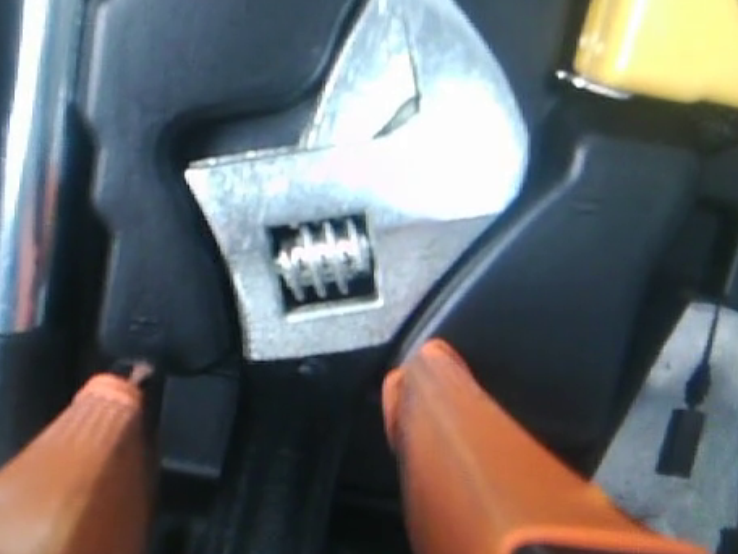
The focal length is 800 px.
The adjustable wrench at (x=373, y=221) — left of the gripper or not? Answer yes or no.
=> no
